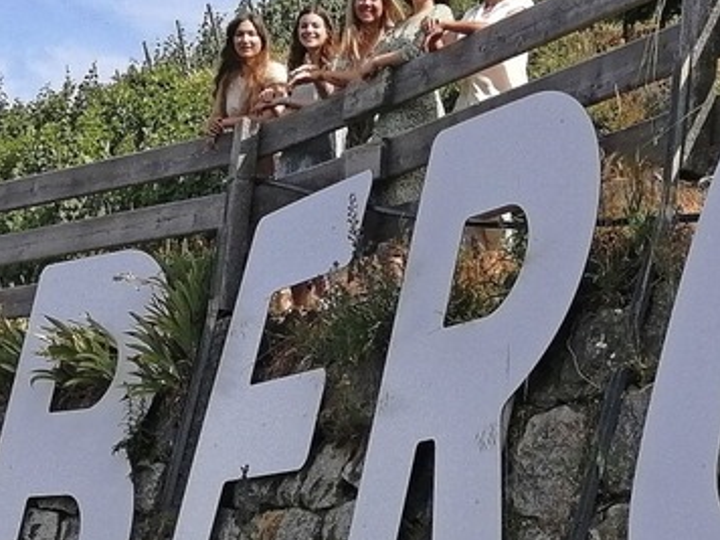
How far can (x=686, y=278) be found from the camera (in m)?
5.34

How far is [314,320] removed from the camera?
711 cm

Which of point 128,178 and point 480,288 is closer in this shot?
point 480,288

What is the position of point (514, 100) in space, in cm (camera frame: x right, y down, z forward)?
(57, -63, 664)

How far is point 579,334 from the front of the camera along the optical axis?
5861 mm

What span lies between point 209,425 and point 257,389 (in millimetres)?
285

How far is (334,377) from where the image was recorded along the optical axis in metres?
6.83

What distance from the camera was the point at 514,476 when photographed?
5856mm

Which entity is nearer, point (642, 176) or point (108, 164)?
point (642, 176)

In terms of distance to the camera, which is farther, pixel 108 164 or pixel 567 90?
pixel 108 164

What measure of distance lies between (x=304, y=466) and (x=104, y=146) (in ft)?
30.4

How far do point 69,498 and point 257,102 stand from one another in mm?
1976

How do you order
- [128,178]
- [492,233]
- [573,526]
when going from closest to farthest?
[573,526] < [492,233] < [128,178]

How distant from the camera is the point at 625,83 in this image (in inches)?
245

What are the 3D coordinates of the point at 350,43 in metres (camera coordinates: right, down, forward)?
(-0.04, -0.98, 7.78)

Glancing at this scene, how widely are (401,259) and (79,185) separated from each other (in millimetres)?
2550

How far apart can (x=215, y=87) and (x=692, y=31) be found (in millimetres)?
3145

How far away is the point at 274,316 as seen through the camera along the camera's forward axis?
7.40 metres

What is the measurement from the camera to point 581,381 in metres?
5.79

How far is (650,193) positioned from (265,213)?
2.38 meters

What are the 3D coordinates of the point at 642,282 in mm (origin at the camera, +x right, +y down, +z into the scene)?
(891, 38, 5684)

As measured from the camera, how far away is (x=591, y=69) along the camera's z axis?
6346 mm

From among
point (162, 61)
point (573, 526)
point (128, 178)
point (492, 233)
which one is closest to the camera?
point (573, 526)
